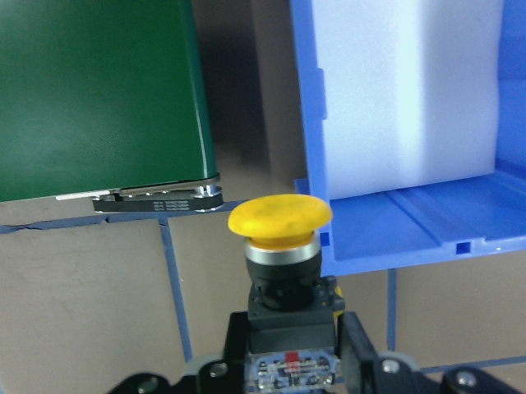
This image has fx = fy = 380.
> For my lab report, what is the width of the rounded yellow cap at pixel (280, 222)?
The rounded yellow cap at pixel (280, 222) is approximately 1.5 inches in width.
> What depth would a depth sensor at the camera report for the rounded yellow cap at pixel (280, 222)?
From where the picture was taken, the rounded yellow cap at pixel (280, 222) is about 5.6 inches away.
